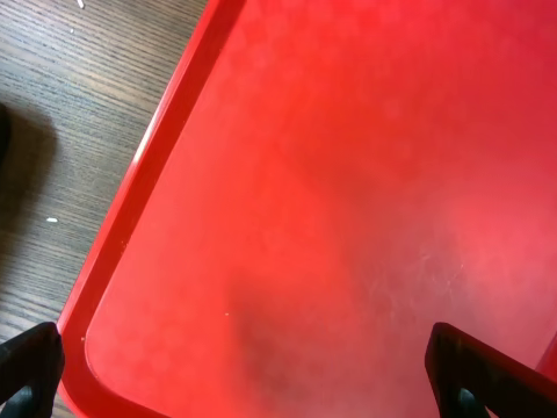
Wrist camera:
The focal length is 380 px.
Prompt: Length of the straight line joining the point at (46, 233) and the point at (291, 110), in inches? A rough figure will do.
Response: about 6 in

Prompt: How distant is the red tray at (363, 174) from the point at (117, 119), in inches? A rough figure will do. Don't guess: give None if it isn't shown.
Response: about 6 in

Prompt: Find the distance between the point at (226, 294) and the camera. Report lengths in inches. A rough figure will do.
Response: about 9 in

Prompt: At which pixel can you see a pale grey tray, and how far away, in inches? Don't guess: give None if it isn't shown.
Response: None

